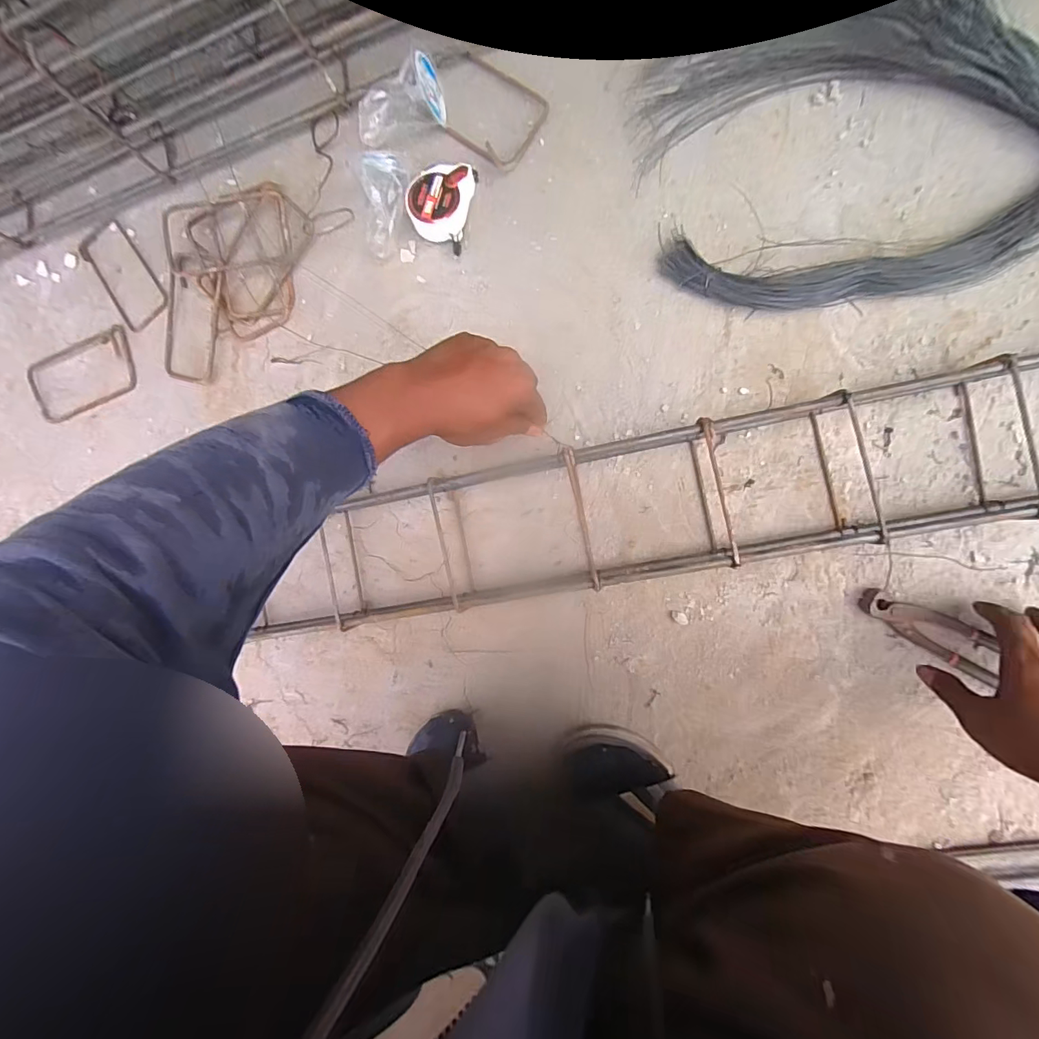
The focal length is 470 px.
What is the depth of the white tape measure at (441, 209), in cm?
52.7
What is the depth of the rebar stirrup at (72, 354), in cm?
62.9
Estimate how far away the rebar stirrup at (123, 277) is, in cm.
61.7
